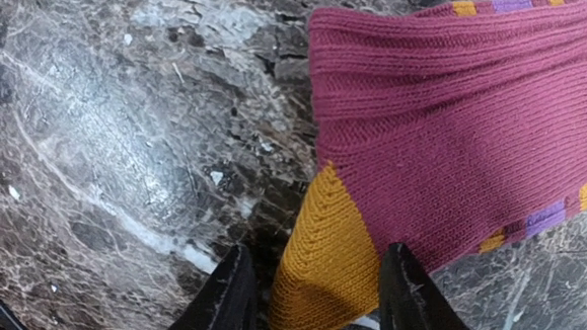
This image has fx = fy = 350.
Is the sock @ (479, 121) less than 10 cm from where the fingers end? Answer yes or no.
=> yes
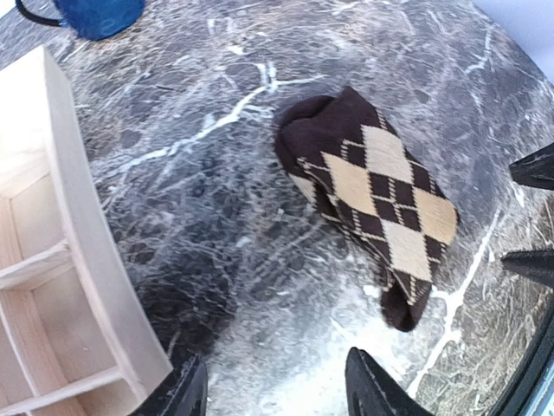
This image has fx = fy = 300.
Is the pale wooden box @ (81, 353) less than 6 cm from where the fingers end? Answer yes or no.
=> no
